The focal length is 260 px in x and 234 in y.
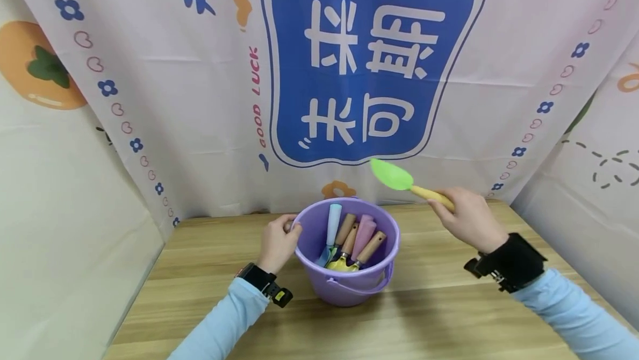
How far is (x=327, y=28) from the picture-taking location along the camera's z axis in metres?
0.440

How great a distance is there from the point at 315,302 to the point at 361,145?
41.6 cm

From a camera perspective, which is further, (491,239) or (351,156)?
(351,156)

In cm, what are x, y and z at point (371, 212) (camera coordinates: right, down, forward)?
(11.0, 7.6, 54.2)

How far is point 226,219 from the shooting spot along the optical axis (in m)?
0.775

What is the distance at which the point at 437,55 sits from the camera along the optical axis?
0.506 metres

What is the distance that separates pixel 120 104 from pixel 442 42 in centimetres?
65.9

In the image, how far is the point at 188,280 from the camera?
58.3cm

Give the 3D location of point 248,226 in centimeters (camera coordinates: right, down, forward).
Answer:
(-19.7, 14.3, 73.2)

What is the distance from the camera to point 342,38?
1.507 ft

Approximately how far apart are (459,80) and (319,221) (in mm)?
452

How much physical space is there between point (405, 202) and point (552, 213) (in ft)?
1.389

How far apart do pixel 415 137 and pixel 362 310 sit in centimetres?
46.2

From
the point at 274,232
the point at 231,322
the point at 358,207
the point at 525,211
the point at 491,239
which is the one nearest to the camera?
the point at 491,239

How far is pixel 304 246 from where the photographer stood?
0.572 metres

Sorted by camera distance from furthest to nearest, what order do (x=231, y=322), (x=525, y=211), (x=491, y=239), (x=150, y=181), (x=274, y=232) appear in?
(x=525, y=211) → (x=150, y=181) → (x=274, y=232) → (x=231, y=322) → (x=491, y=239)

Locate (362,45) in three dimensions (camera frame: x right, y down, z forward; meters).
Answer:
(0.085, -0.296, 0.511)

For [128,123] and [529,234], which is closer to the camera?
[128,123]

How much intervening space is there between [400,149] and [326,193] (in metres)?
0.244

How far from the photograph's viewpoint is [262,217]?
0.775 m

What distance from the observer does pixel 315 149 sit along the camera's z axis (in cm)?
62.5

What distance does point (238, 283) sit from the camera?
388 mm

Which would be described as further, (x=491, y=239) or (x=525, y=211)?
(x=525, y=211)
